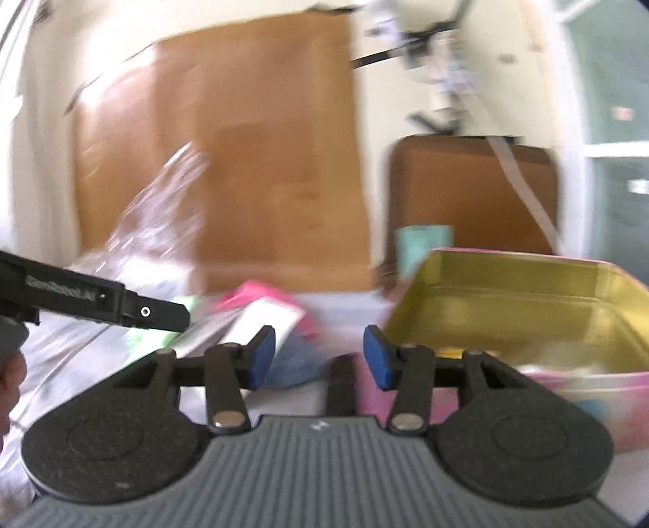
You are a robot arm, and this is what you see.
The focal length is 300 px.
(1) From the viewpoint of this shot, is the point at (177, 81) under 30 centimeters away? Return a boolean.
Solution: false
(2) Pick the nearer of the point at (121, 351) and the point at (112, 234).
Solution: point at (121, 351)
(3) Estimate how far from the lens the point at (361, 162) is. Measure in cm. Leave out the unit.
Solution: 49.0
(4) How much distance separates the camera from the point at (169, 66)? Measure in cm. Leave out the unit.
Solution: 46.4
